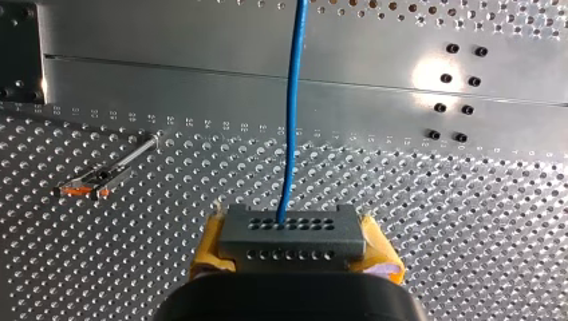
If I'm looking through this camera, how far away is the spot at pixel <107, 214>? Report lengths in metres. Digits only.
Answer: 0.470
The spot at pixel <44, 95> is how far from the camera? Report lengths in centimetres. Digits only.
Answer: 42.2
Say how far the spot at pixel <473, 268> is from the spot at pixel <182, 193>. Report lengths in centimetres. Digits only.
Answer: 36.0
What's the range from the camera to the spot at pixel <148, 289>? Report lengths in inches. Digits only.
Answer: 19.6
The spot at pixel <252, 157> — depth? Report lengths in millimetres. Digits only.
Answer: 450
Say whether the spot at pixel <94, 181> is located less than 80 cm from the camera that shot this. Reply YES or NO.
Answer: YES
